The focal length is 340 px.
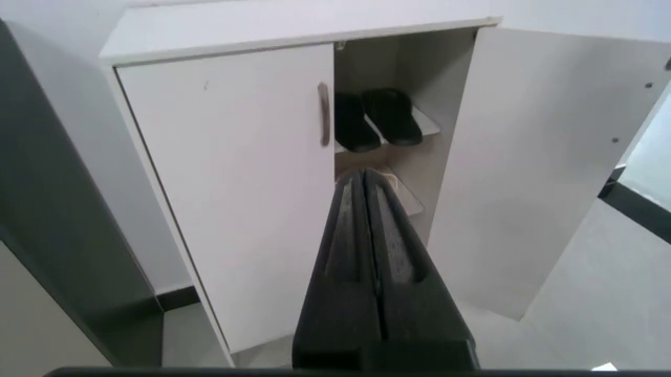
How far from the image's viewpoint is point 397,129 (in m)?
0.623

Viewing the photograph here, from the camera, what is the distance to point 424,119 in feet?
2.194

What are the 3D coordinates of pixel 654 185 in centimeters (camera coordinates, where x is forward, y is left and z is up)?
(121.6, -115.5, 2.8)

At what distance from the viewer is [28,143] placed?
501mm

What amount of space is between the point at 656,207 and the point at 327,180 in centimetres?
131.0

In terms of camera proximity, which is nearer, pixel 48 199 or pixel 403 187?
pixel 48 199

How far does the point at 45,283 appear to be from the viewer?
0.477 m

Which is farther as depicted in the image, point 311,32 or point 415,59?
point 415,59

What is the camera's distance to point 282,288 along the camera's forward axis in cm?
64.0

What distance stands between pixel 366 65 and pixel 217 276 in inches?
20.51

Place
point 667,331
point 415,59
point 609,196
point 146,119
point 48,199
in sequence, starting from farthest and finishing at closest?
1. point 609,196
2. point 667,331
3. point 415,59
4. point 48,199
5. point 146,119

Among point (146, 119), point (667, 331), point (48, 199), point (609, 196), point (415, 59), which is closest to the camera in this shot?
point (146, 119)

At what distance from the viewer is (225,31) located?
0.421 m

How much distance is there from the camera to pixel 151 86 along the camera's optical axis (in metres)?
0.377

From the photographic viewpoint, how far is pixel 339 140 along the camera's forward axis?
23.30 inches

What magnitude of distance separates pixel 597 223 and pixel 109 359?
4.608ft

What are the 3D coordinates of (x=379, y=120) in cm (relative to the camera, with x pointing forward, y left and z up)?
(65.0, -8.5, 13.9)

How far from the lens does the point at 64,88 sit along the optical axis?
57.9 centimetres

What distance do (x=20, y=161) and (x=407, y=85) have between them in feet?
2.210

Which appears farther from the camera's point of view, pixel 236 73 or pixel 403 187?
pixel 403 187

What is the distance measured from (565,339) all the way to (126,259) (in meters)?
1.121

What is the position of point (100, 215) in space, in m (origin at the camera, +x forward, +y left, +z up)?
(0.675, 0.467, -0.043)

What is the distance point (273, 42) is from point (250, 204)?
0.758 feet
